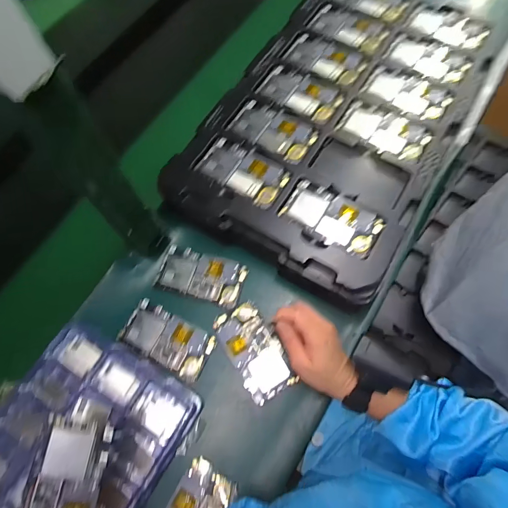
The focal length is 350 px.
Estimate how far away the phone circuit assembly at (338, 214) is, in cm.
46.9
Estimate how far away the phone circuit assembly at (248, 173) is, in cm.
49.7
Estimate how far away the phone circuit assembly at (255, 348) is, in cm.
47.7
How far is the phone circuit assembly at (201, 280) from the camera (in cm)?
51.4
